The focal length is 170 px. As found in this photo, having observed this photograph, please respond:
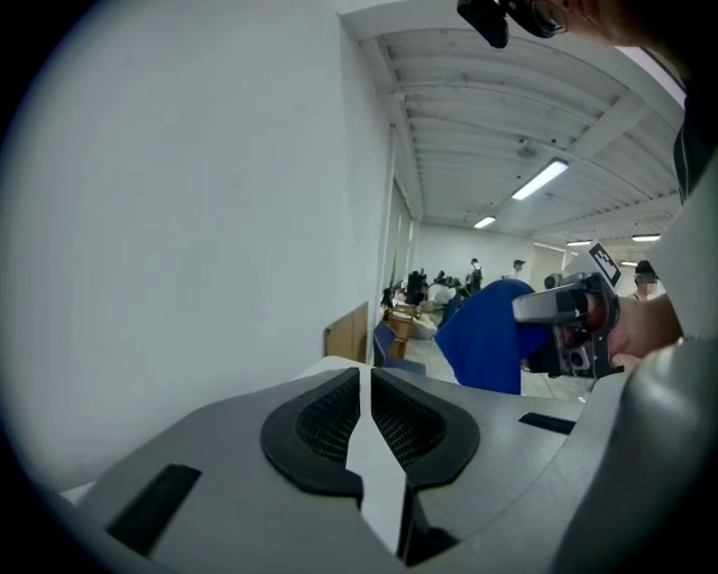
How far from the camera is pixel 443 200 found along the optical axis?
3492 millimetres

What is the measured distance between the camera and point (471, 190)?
266.6 centimetres

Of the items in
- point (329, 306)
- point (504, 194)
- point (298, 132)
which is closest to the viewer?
point (298, 132)

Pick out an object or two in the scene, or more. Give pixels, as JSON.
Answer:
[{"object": "cloth", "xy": [489, 335]}]

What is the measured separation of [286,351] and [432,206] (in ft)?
15.580

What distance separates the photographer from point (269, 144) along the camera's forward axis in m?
0.352

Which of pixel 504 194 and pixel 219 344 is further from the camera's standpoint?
pixel 504 194

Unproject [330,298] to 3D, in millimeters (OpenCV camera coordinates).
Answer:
(-162, 63, 834)

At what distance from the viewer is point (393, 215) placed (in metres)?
2.658

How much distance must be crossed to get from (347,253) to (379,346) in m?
0.735

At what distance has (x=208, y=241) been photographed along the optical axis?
283mm

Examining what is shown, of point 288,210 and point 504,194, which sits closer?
point 288,210

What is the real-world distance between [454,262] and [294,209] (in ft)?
16.691

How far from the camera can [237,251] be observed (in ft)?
1.171

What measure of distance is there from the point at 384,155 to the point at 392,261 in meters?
2.091

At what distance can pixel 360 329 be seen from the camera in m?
1.267

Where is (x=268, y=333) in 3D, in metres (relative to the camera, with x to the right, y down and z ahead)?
(-0.301, 0.151, 0.491)

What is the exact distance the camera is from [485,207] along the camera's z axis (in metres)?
3.307
